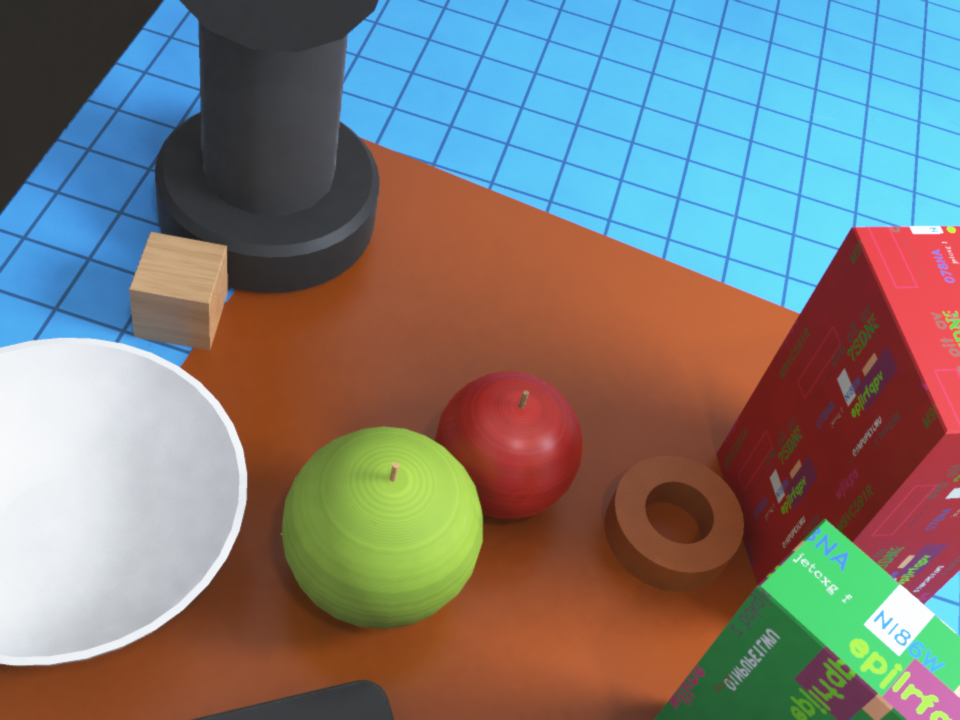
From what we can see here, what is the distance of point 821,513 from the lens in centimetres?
48.8

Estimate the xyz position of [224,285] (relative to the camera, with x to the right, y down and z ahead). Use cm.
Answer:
(-12.4, -3.6, 58.3)

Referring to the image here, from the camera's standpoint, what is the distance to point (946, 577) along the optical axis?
510mm

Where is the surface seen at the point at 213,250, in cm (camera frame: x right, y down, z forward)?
(-12.5, -5.2, 56.5)

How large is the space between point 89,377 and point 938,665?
13.96 inches

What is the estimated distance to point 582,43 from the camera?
765 mm

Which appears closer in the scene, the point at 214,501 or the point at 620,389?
the point at 214,501

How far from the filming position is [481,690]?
0.50 meters

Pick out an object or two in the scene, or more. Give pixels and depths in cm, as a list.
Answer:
- cube (179, 291): 54.8 cm
- box (862, 413): 45.5 cm

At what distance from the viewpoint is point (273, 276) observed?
58.7cm

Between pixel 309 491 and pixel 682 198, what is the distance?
1.069ft

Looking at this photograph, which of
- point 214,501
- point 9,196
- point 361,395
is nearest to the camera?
point 214,501

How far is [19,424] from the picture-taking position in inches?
20.26

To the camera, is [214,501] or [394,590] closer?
[394,590]

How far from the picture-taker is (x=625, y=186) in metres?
0.69

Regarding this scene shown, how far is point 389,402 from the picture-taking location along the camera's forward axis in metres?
0.57

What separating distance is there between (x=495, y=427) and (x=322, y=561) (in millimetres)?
95

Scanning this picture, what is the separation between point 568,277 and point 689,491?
0.14m
